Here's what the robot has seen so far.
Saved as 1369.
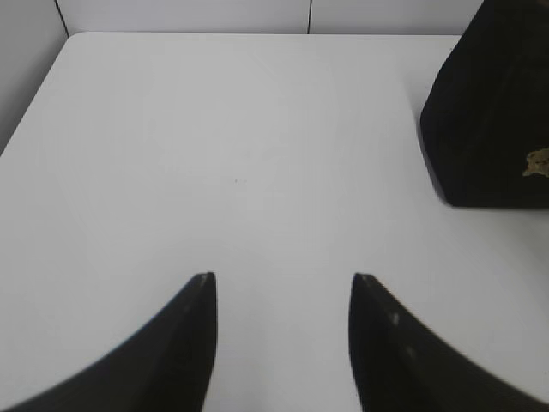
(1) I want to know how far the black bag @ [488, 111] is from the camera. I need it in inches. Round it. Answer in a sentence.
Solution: The black bag @ [488, 111] appears at a camera distance of 15 inches.
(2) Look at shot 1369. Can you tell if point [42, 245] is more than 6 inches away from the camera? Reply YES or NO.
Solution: YES
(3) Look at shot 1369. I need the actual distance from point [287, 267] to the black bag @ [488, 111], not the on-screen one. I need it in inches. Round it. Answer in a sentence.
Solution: From point [287, 267] to the black bag @ [488, 111] it is 9 inches.
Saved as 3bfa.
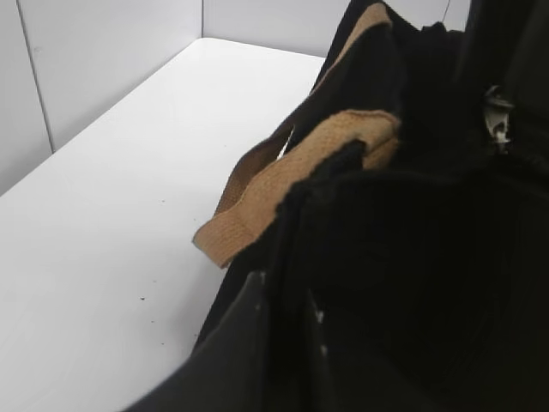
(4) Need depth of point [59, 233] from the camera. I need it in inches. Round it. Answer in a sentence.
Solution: The z-distance from the camera to point [59, 233] is 12 inches.
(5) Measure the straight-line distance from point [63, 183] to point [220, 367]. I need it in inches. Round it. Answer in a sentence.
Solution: The 3D distance between point [63, 183] and point [220, 367] comes to 13 inches.
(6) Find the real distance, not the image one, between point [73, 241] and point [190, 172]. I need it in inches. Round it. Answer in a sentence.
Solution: From point [73, 241] to point [190, 172] it is 5 inches.
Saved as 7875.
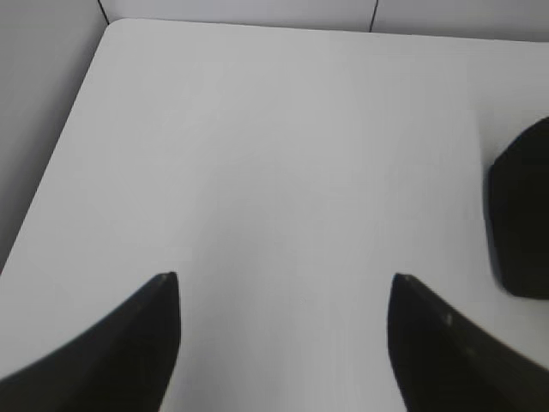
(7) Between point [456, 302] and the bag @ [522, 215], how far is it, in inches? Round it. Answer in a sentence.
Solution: In the real scene, the bag @ [522, 215] and point [456, 302] are separated by 4 inches, point to point.
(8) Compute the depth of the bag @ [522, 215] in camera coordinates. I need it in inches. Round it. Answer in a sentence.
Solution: From where the picture was taken, the bag @ [522, 215] is about 15 inches away.
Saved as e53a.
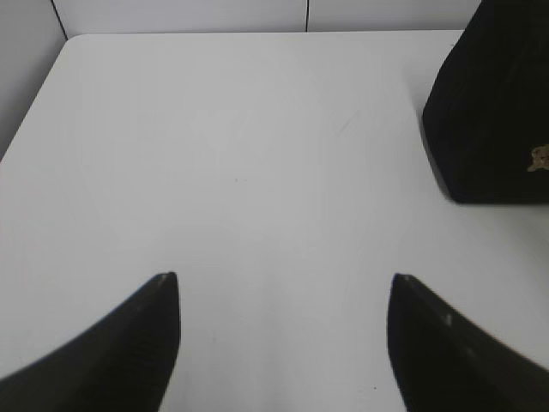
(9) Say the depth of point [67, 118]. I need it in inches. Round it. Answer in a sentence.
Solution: In this image, the depth of point [67, 118] is roughly 19 inches.
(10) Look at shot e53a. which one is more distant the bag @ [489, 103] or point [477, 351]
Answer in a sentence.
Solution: From the camera's viewpoint, the farther of the bag @ [489, 103] and point [477, 351] is the bag @ [489, 103].
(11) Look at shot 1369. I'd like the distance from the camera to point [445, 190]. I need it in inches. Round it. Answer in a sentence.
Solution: Along the camera's viewing axis, point [445, 190] is 17 inches out.
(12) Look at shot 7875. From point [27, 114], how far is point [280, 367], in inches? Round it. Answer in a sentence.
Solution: From point [27, 114] to point [280, 367] it is 14 inches.
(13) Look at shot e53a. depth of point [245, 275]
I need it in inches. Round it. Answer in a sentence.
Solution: From the look of it, point [245, 275] is 14 inches from the camera.
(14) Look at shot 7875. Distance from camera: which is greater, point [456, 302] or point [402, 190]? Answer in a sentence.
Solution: Of point [456, 302] and point [402, 190], the more distant from the viewpoint is point [402, 190].
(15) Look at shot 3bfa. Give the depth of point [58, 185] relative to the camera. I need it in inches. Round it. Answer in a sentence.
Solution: The photo places point [58, 185] at a depth of 13 inches.
